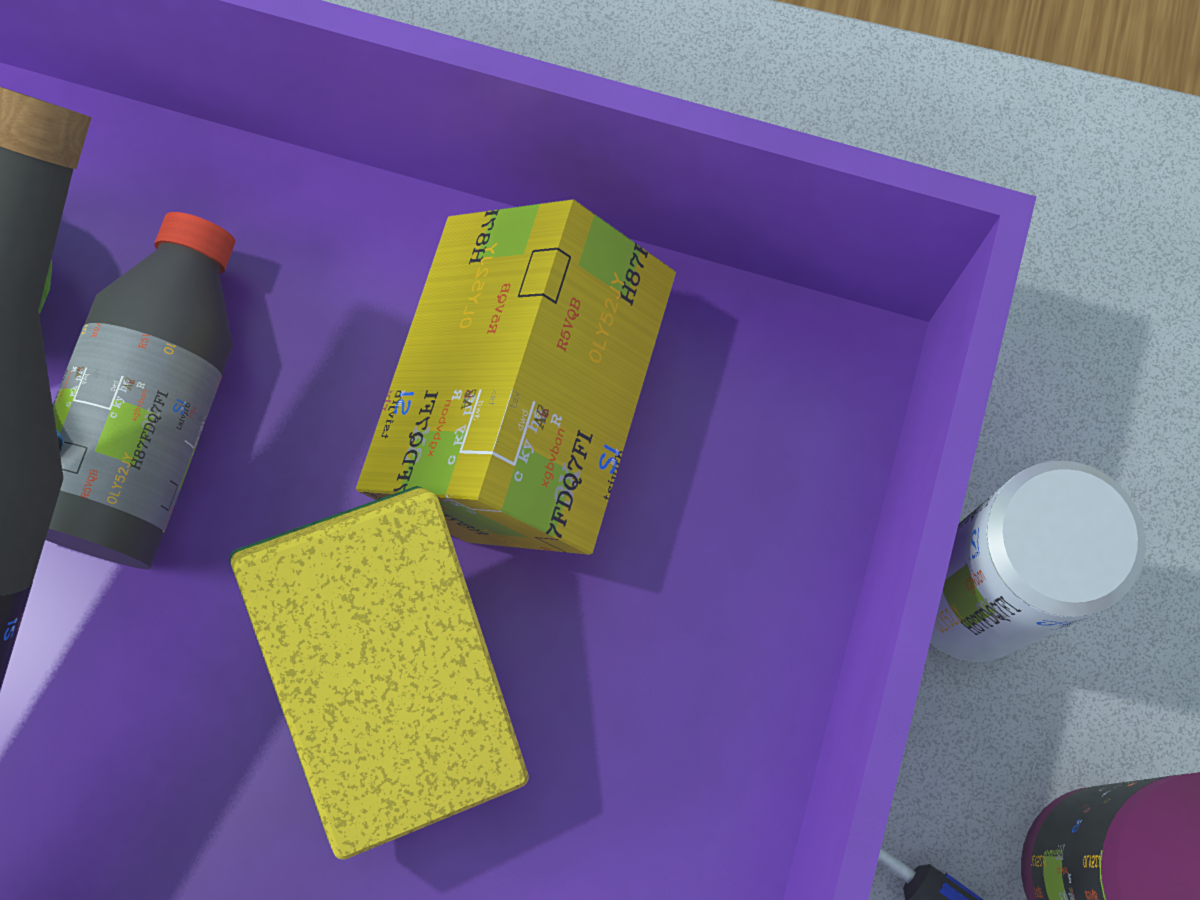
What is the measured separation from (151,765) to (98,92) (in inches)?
11.64

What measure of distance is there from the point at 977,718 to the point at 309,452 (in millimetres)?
295

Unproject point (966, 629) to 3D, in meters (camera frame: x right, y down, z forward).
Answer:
(0.138, 0.067, 0.594)

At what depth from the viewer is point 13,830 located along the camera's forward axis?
2.039 ft

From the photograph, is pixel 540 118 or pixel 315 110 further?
pixel 315 110

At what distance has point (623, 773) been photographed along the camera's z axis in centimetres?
63.1

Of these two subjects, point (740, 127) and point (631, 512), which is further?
point (631, 512)

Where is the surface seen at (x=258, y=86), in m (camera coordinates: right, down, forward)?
(-0.140, -0.149, 0.647)

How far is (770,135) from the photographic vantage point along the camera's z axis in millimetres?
574

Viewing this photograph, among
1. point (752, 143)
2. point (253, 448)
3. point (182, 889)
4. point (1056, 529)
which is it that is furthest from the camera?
point (253, 448)

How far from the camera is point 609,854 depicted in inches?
24.54

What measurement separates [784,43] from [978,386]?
0.236 m

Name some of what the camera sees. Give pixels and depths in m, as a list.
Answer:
- box [521,375]: 0.574 m
- sponge [380,669]: 0.558 m

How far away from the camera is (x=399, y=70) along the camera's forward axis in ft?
1.955

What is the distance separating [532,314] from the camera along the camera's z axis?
0.580 metres

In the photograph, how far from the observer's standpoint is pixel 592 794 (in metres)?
0.629

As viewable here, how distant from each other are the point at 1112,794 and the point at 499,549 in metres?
0.254

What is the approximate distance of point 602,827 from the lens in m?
0.626
